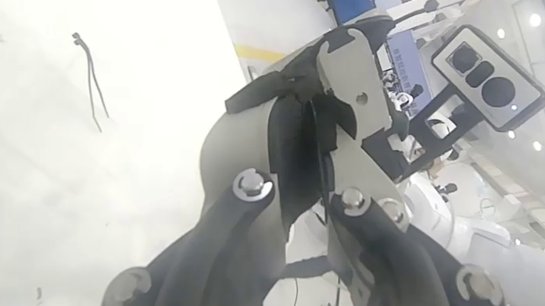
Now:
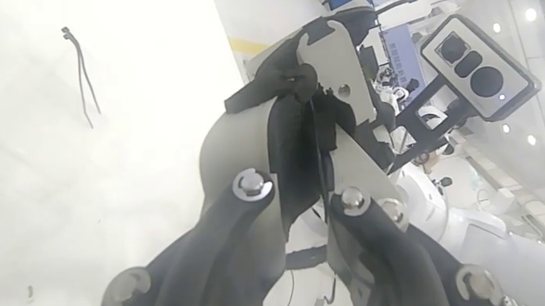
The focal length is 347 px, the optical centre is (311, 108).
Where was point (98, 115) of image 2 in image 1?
[107, 120]
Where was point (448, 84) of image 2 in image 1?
[458, 94]
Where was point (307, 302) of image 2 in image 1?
out of view
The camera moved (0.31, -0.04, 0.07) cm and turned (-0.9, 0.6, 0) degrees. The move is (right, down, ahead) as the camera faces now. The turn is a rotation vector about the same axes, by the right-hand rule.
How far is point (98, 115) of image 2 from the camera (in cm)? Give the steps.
In image 1: (107, 120)
Lens distortion: small
Corrected for the turn = (107, 120) rotated by (0.9, -0.6, 0) degrees = (102, 115)
Disparity in x = 102 - 98 = 4 px, too small to triangulate
Depth by eye ≈ 37.1 cm
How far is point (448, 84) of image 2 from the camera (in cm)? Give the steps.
In image 1: (458, 94)
Lens distortion: small
Corrected for the turn = (458, 94) rotated by (0.9, -0.6, 0) degrees = (454, 89)
Disparity in x = 454 - 448 = 6 px, too small to triangulate
Depth by eye ≈ 22.0 cm
